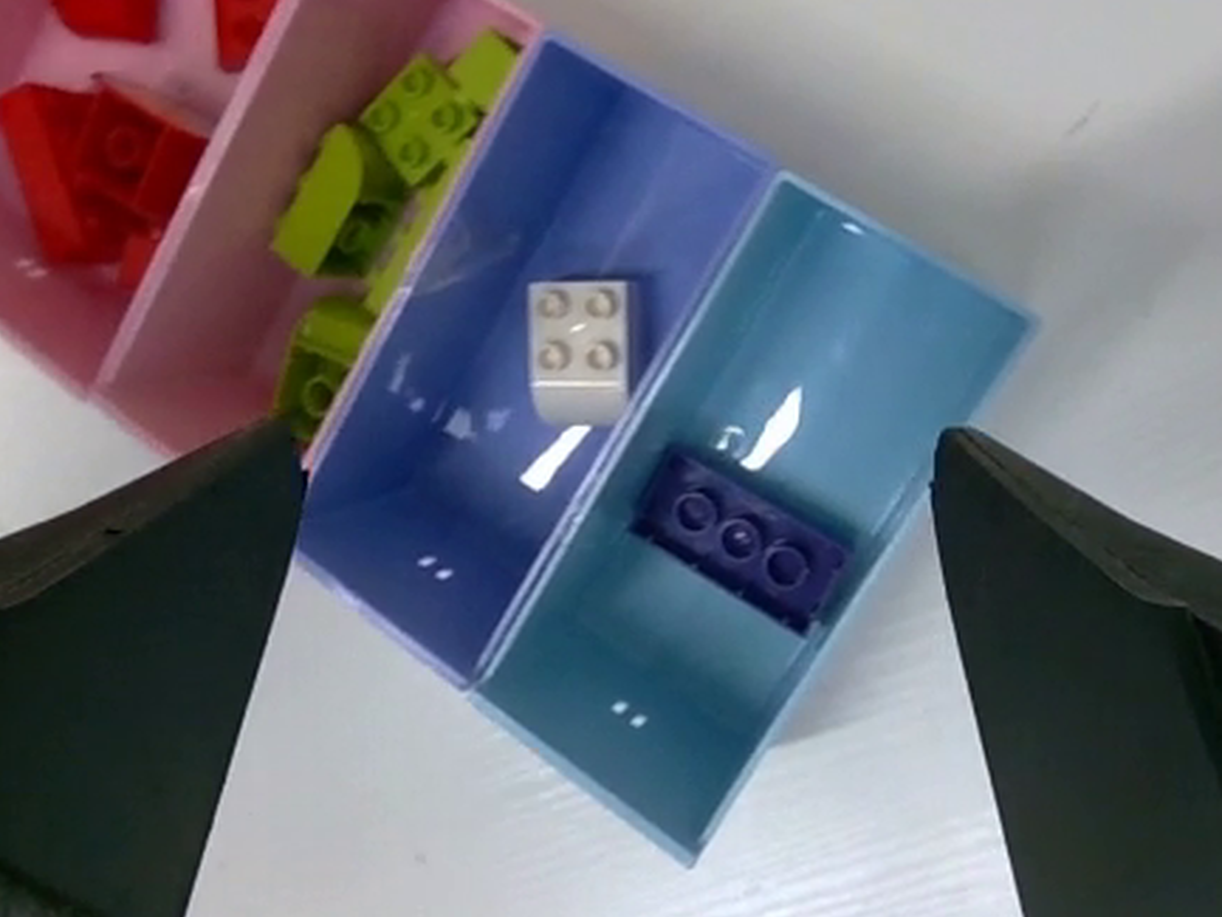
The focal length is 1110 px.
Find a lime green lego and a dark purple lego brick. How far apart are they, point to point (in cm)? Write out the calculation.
Lime green lego: at (337, 221), depth ≈ 35.4 cm
Dark purple lego brick: at (746, 543), depth ≈ 34.5 cm
Gap across the image ≈ 16.4 cm
Depth gap = 35.4 − 34.5 = 0.9 cm
Straight-line distance = √(gap across the image² + depth gap²) = √(16.4² + 0.9²) = 16.4 cm
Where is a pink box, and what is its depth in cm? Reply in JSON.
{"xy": [182, 354], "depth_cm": 36.2}
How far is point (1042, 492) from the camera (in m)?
0.116
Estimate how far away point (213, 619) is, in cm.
12.2
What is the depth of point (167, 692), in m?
0.111
